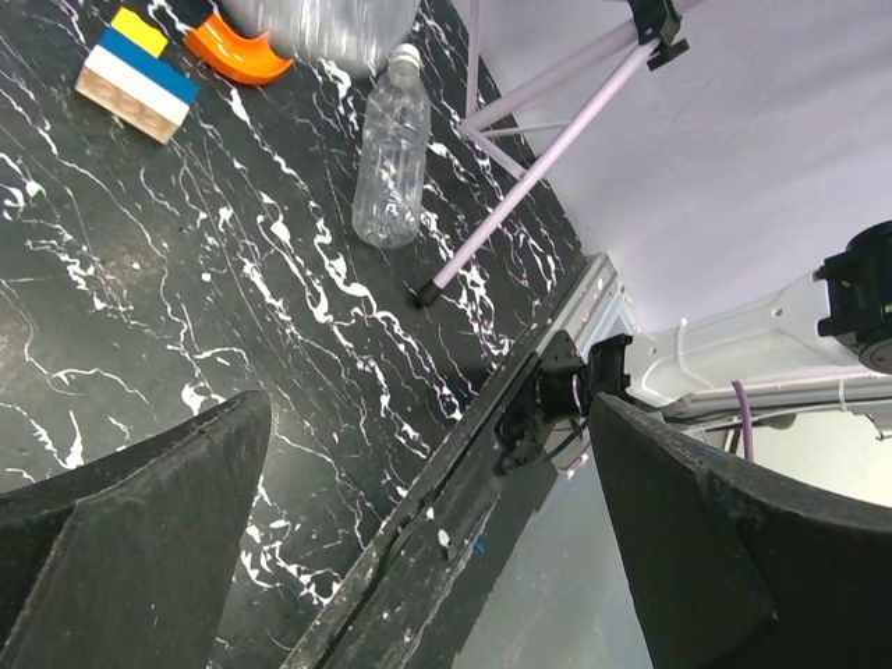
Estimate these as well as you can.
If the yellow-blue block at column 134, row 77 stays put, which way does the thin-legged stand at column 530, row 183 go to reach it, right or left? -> left
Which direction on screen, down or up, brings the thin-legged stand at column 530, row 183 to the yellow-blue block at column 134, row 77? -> up
